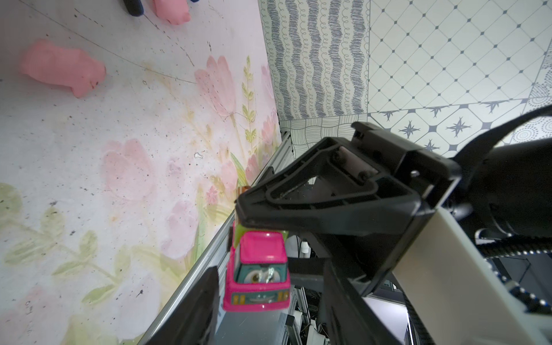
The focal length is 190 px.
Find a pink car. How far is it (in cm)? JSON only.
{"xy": [257, 272], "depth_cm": 8.1}
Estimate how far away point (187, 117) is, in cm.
28.8
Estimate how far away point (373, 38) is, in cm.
50.3
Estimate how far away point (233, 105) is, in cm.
39.4
